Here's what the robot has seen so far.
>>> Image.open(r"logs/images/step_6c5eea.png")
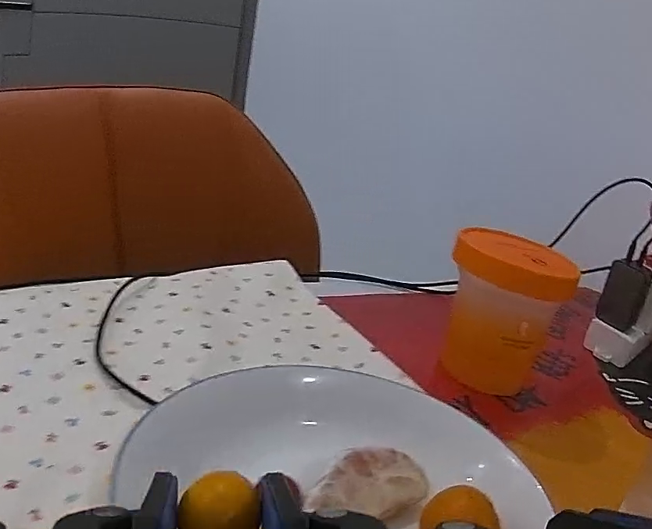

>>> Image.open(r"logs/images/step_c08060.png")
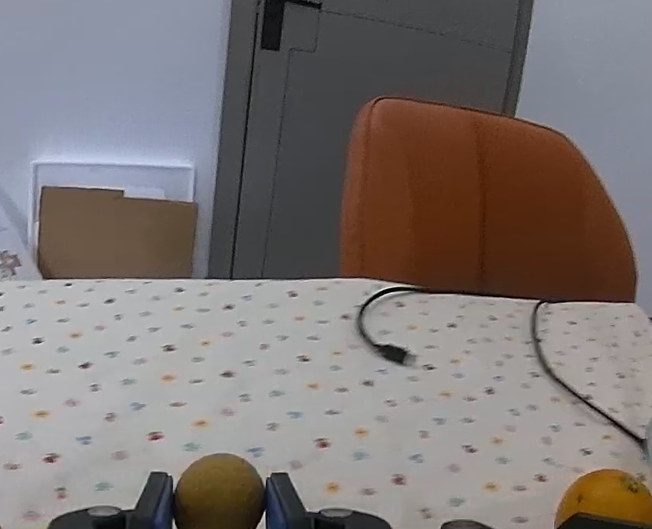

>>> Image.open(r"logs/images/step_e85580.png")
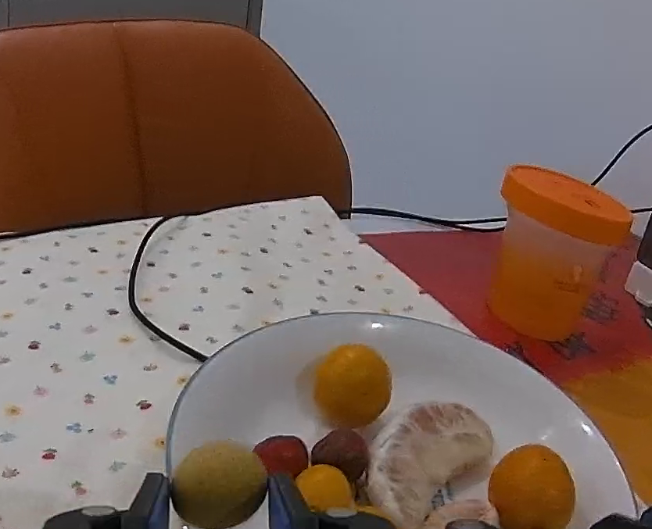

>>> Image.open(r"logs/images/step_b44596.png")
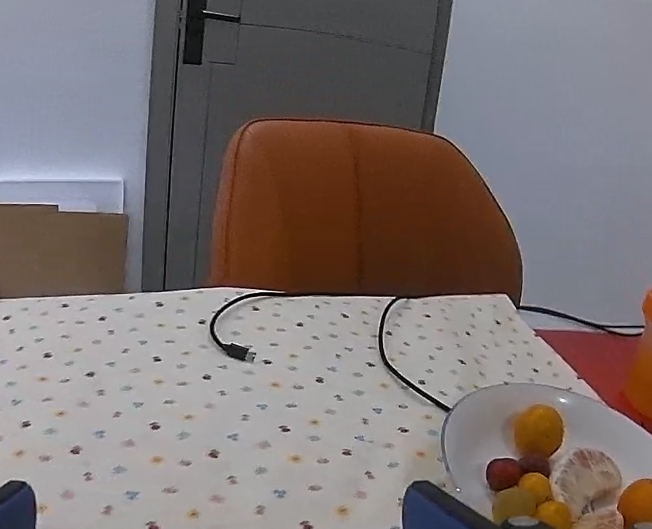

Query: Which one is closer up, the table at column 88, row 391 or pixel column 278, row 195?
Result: the table at column 88, row 391
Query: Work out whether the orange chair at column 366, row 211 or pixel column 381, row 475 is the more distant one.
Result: the orange chair at column 366, row 211
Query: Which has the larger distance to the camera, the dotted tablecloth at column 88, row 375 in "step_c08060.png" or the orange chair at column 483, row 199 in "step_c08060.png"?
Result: the orange chair
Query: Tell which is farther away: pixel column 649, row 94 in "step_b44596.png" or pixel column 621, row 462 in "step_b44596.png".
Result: pixel column 649, row 94 in "step_b44596.png"
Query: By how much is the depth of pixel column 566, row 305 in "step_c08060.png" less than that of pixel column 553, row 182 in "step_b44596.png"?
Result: 77.8 cm
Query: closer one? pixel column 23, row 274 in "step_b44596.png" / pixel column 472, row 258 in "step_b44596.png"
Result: pixel column 472, row 258 in "step_b44596.png"
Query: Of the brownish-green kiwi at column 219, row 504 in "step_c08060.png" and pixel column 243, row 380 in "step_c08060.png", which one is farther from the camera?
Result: pixel column 243, row 380 in "step_c08060.png"
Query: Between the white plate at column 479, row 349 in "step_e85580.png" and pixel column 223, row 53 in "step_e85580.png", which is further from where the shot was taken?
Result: pixel column 223, row 53 in "step_e85580.png"
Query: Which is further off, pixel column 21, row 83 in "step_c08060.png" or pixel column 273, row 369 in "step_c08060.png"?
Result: pixel column 21, row 83 in "step_c08060.png"
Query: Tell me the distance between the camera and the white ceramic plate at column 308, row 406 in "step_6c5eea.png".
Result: approximately 31.9 cm
